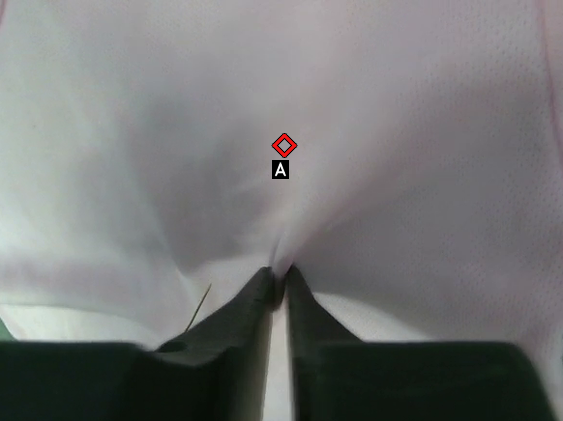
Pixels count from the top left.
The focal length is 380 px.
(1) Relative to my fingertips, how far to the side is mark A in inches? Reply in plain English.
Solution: 0.1 inches right to line up with mark A.
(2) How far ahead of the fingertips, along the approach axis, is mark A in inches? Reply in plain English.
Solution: Mark A is 0.7 inches ahead.
